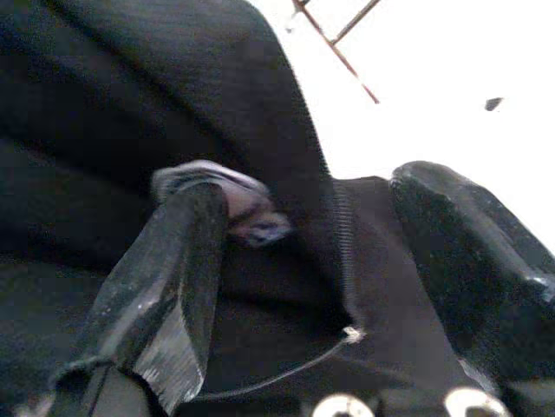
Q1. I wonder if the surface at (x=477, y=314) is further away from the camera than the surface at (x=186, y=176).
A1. no

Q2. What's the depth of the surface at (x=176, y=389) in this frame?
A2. Roughly 6.3 cm.

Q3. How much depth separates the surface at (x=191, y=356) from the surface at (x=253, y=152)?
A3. The surface at (x=253, y=152) is farther by 2.4 cm.

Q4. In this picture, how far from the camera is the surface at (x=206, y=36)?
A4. Close to 7.3 cm.

